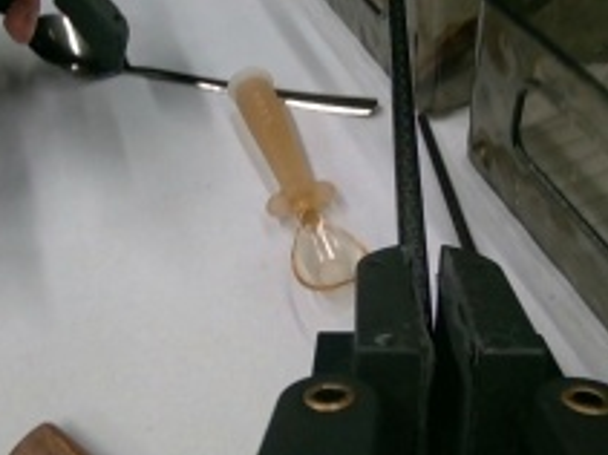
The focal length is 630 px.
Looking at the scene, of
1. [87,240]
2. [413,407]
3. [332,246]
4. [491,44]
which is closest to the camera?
[413,407]

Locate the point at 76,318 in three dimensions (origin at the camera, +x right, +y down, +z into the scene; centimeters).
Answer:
(-8.2, 3.3, 23.4)

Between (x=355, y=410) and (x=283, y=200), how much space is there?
185mm

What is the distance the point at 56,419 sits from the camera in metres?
0.208

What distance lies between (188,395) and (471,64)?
0.170m

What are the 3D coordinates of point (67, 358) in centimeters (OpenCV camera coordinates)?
(-8.1, 4.6, 22.3)

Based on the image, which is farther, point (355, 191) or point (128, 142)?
point (128, 142)

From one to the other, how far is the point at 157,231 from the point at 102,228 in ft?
0.077

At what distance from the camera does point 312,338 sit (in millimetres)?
212

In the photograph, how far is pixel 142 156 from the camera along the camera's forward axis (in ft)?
0.935

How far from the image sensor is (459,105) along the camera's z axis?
10.71 inches

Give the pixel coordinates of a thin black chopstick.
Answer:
(404, 93)

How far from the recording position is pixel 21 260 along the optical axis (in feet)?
0.839

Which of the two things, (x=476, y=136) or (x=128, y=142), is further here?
(x=128, y=142)

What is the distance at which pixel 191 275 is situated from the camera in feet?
0.781

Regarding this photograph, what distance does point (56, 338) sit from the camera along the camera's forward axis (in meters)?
0.229

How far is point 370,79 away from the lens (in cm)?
29.9

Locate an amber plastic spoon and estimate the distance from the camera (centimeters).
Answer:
[289,171], 25.1 centimeters

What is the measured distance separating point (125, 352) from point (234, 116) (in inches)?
4.86
